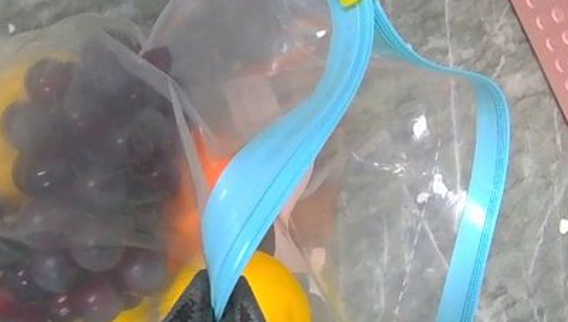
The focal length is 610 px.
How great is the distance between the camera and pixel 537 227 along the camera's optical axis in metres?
0.414

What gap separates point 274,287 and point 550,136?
26.3 cm

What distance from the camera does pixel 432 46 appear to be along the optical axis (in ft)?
1.323

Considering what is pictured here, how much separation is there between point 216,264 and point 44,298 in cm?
16.9

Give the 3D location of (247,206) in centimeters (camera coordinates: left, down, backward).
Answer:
(0.7, 0.9, -11.6)

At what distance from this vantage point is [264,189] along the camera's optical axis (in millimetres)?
117

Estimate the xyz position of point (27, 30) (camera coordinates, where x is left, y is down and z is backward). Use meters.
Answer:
(0.143, -0.072, -0.340)

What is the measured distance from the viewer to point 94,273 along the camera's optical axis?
253 mm

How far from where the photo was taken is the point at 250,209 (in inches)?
4.54

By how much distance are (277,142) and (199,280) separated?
0.034 metres

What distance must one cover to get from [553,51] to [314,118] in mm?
319

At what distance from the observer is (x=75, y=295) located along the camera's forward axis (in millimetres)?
254

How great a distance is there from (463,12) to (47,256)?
0.300 meters

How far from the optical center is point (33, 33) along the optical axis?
0.340 m

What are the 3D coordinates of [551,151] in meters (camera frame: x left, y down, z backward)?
(-0.178, -0.006, -0.421)

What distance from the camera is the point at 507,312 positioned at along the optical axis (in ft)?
1.325

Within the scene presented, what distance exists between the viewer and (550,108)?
422 mm
